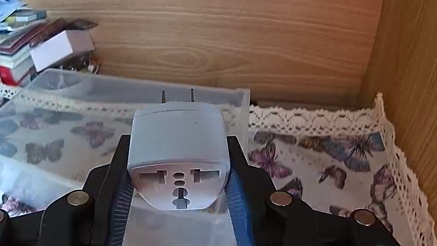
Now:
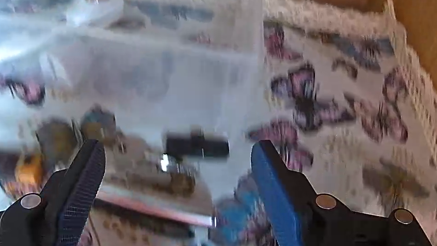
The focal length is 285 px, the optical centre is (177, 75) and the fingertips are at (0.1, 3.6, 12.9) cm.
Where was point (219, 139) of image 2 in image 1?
out of view
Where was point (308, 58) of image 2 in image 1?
[297, 174]
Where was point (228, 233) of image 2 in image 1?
out of view
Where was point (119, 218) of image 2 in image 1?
out of view
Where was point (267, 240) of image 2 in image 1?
out of view
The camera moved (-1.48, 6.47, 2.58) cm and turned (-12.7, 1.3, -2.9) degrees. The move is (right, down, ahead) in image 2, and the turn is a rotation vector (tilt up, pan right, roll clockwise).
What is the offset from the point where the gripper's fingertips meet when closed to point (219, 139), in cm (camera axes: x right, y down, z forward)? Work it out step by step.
Same point in image 1: out of view, so can't triangulate
Estimated depth ~ 19.8 cm
Right of the camera = (x - centre x) * depth / focal length = (219 - 177) * 19.8 / 285 = 2.9 cm
Down from the camera = (y - centre y) * depth / focal length = (139 - 75) * 19.8 / 285 = 4.4 cm
Offset = (right, down, depth) - fingertips = (2.9, 4.4, 19.8) - (0.1, 3.6, 12.9) = (2.8, 0.8, 6.9) cm
If I closed now, would that point be between the fingertips? no
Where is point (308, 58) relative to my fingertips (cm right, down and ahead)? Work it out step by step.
Same point in image 1: (297, 174)
Lens distortion: too large to triangulate
Estimated depth ~ 27.1 cm
Right of the camera ~ 13.5 cm
Down from the camera ~ -1.8 cm
Offset = (right, down, depth) - fingertips = (13.5, -1.8, 27.1) - (0.1, 3.6, 12.9) = (13.4, -5.4, 14.2) cm
If I closed now, would that point be between the fingertips? no
